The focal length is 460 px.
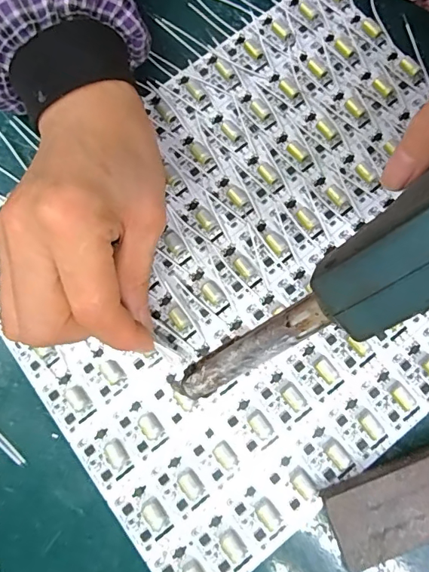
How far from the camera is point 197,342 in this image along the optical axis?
0.256m

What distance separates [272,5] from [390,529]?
305 millimetres

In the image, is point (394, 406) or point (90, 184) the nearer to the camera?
point (90, 184)

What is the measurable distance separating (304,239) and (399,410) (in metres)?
0.104

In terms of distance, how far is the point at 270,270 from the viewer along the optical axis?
0.845 feet

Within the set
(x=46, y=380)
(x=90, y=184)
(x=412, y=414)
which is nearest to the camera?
(x=90, y=184)

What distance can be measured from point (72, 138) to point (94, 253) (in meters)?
0.058

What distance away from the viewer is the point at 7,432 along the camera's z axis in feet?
0.860

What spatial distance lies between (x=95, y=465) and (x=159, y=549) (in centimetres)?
5.2

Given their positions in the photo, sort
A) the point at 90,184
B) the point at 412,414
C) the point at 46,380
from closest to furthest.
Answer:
the point at 90,184 → the point at 412,414 → the point at 46,380

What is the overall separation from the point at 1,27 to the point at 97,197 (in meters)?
0.109

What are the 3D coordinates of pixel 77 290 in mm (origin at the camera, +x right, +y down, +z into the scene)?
(-55, 1, 195)

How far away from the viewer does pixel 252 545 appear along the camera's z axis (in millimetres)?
239

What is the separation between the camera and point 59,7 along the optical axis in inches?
8.59

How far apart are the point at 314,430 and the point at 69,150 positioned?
0.182 meters

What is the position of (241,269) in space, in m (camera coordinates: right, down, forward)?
(0.016, -0.010, 0.253)

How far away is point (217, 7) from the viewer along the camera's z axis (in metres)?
0.287

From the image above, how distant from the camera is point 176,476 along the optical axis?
0.248 metres

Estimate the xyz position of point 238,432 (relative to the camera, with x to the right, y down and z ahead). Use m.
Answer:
(0.014, 0.074, 0.247)

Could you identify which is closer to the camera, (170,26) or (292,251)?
(292,251)

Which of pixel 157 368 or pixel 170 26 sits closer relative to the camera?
pixel 157 368

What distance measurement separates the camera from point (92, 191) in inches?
7.43

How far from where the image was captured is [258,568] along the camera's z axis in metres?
0.238
